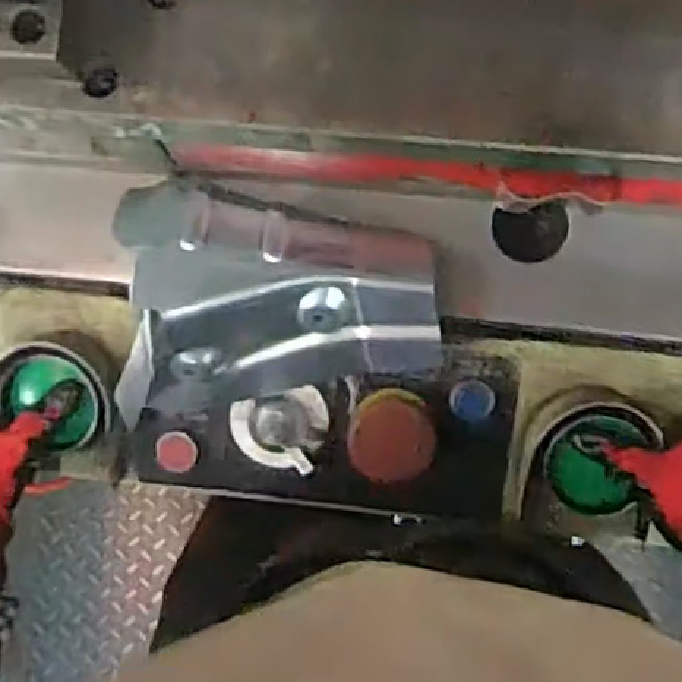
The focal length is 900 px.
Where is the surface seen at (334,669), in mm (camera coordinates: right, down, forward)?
(-2, 107, 294)

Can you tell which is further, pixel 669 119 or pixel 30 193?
pixel 30 193

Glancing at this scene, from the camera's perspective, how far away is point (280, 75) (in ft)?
1.603

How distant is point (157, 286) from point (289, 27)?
169 mm

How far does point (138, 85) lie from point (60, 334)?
0.713 feet

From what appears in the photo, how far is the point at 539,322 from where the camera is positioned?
0.607 meters

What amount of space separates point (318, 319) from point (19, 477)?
21.9 cm

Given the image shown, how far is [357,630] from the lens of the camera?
1.014 feet

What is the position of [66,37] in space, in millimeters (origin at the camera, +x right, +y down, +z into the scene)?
(-143, -158, 470)

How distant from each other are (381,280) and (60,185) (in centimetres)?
23.2

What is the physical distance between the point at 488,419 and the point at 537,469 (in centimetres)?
4.9

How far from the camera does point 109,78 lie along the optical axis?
484 mm

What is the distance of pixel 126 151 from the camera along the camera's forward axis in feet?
1.925

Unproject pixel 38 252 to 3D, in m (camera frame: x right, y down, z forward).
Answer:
(-0.207, -0.061, 0.617)

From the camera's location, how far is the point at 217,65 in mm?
486

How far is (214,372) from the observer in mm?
582

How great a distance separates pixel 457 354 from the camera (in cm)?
61.3

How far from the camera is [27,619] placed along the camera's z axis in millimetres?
807

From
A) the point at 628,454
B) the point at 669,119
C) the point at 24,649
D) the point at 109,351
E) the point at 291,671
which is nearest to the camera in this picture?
the point at 291,671

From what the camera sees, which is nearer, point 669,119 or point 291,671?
point 291,671

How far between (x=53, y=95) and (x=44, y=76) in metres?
0.011

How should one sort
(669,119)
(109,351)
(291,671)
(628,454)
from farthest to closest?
(109,351) → (628,454) → (669,119) → (291,671)

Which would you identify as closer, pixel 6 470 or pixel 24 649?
pixel 6 470
